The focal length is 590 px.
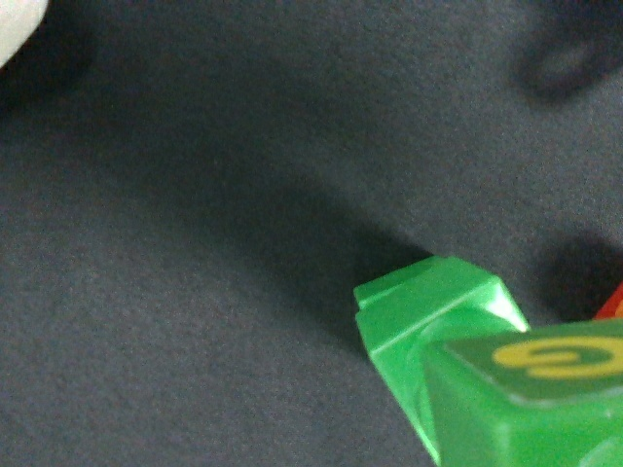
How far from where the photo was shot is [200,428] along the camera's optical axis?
0.203 metres

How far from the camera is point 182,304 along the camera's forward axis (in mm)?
204

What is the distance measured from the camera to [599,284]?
0.651 ft

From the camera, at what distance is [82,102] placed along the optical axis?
205 mm

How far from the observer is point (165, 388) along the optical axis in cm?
20.4

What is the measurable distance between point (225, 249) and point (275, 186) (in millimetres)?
28

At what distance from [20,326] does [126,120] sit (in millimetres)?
80

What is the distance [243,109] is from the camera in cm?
20.3

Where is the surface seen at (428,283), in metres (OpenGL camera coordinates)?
(0.029, -0.012, -0.146)

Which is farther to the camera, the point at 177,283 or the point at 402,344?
the point at 177,283

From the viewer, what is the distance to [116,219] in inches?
8.05

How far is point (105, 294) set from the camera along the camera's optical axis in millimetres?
205

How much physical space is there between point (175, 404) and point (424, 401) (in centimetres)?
11.7

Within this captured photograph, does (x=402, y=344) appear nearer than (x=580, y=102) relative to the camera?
Yes

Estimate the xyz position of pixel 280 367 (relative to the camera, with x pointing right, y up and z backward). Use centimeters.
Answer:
(-1.1, -4.5, -20.2)

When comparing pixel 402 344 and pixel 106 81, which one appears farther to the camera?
pixel 106 81

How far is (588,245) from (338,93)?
0.098 metres

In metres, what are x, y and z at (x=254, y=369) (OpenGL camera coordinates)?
(-0.020, -0.046, -0.203)

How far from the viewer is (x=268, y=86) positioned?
20.3 centimetres

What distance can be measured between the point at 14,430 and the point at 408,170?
162 millimetres

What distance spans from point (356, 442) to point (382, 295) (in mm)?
66
